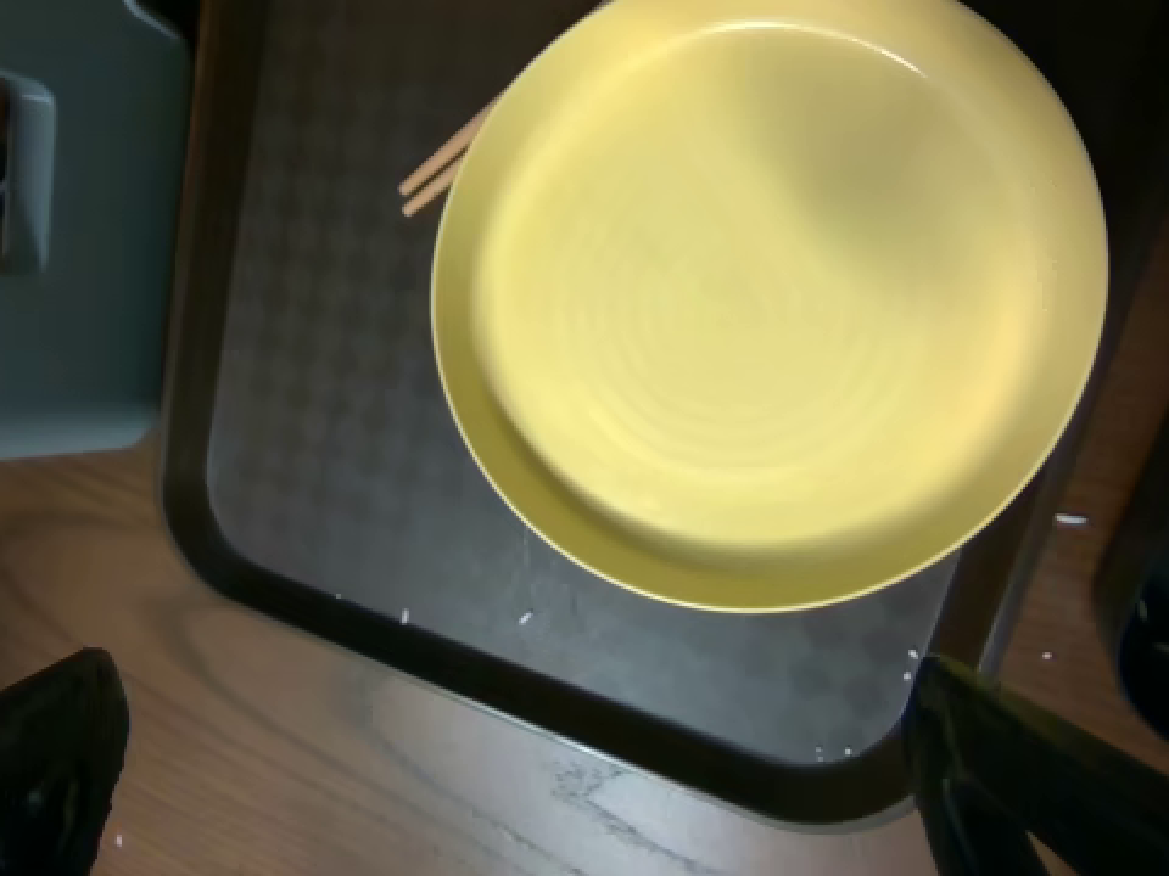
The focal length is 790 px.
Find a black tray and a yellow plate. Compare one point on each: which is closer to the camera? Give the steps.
Black tray: pixel (342, 521), depth ≈ 30.5 cm
Yellow plate: pixel (768, 300), depth ≈ 24.0 cm
Compare the depths: 24.0 < 30.5
Closer to the camera: yellow plate
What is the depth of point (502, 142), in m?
0.246
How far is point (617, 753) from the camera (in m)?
0.273
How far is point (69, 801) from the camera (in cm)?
8.5
